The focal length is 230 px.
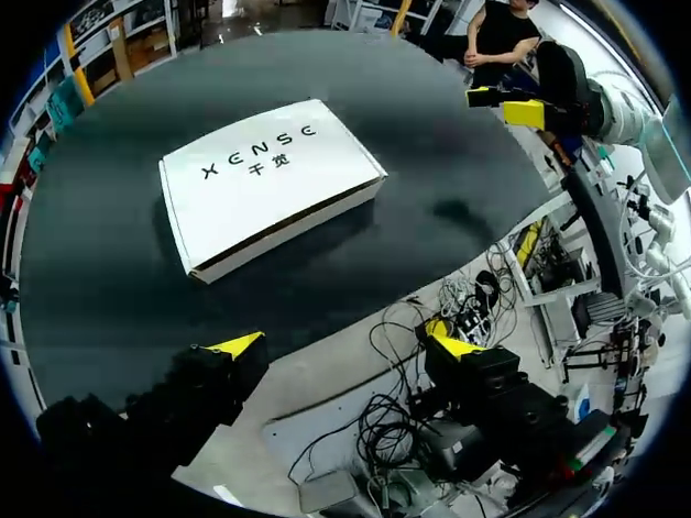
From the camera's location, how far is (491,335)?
107.6 centimetres

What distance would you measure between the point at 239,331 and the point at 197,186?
0.14m

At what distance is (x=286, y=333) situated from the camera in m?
0.19

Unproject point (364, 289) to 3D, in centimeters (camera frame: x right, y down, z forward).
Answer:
(1.8, 2.9, 21.6)

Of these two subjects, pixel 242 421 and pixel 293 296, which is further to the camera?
pixel 242 421

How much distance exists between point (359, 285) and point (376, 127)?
22.5 centimetres

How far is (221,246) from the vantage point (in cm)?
16.3

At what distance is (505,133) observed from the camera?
400 millimetres

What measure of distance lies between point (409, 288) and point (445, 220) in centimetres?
10.1

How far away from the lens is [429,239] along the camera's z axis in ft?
0.81

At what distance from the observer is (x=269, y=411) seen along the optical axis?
0.73m

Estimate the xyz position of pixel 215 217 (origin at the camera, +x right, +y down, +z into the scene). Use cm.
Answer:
(-10.8, -3.4, 16.8)

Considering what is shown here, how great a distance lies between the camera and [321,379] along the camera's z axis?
817 millimetres

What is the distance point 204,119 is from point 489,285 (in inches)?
55.44

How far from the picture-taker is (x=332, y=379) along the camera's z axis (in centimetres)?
82.4

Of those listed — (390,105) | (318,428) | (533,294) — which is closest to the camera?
(390,105)

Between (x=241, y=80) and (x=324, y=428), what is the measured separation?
3.407 ft

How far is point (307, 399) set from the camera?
77.8 centimetres

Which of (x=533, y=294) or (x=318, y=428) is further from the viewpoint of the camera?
(x=533, y=294)

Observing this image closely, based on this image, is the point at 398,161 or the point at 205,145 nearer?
the point at 205,145

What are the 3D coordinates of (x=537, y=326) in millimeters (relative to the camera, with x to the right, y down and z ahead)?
(1351, 484, 1174)

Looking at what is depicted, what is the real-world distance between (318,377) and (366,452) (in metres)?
0.38

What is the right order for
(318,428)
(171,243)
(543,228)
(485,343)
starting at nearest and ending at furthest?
(171,243) → (318,428) → (485,343) → (543,228)
